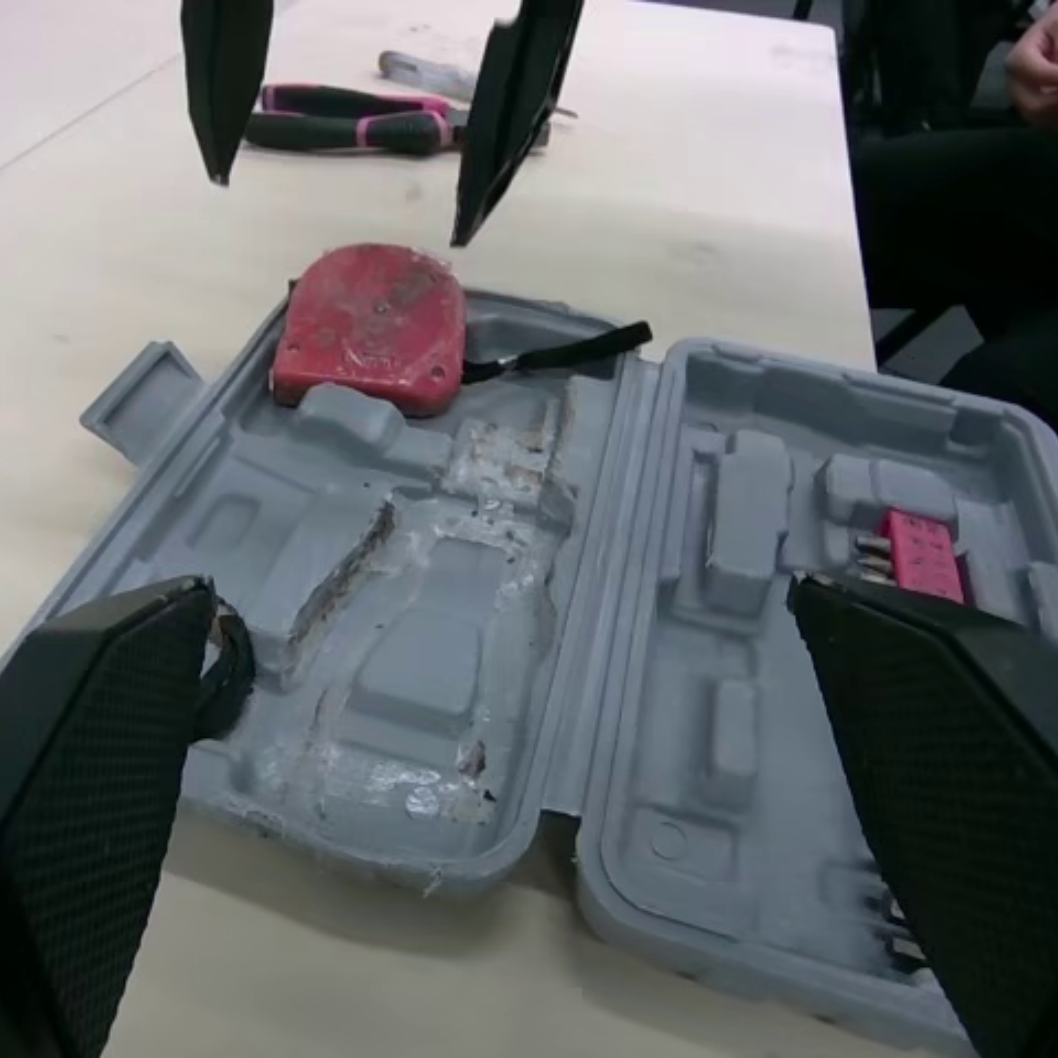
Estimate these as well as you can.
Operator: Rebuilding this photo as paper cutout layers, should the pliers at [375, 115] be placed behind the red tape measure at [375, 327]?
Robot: yes
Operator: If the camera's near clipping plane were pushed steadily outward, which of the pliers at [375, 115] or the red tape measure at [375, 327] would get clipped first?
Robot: the red tape measure
